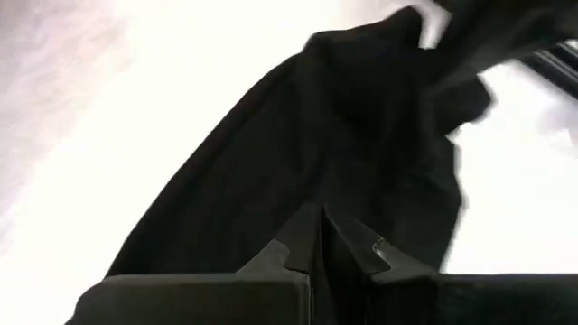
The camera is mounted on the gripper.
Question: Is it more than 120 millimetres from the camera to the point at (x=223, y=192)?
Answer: yep

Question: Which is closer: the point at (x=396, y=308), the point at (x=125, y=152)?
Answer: the point at (x=396, y=308)

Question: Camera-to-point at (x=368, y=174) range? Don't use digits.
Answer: two hundred twenty-seven millimetres

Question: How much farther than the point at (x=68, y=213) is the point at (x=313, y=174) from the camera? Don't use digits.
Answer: fifty-seven millimetres

